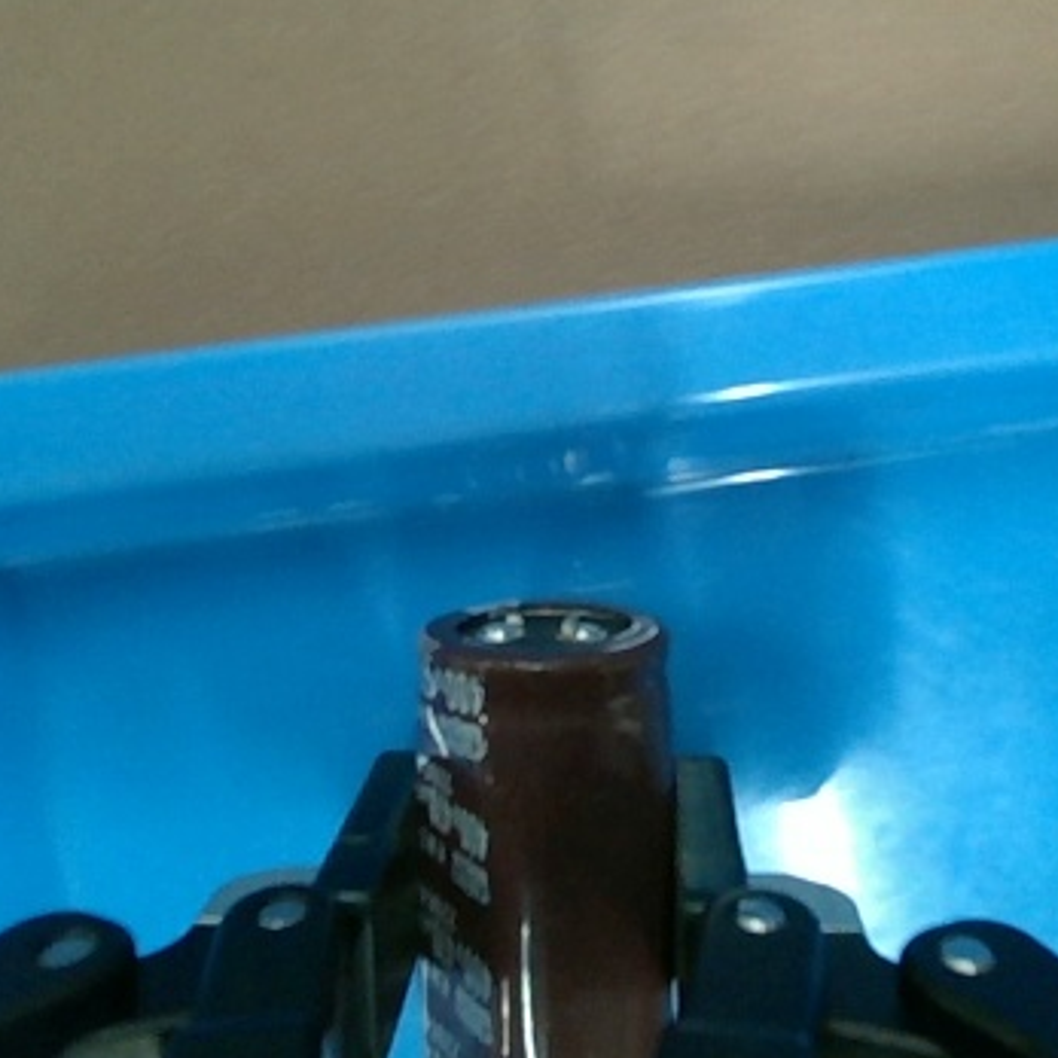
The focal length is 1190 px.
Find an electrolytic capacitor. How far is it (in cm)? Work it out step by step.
Position in the image: (544, 855)
Opposite edges: (416, 870), (675, 870)
Apparent size = 675 - 416 = 259 px
True size ≈ 2.9 cm
Distance = focal length * true size / apparent size = 1190 * 2.9 / 259 = 13.3 cm
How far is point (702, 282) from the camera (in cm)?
15.9
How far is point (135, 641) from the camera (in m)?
0.157
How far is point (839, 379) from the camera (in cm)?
12.8
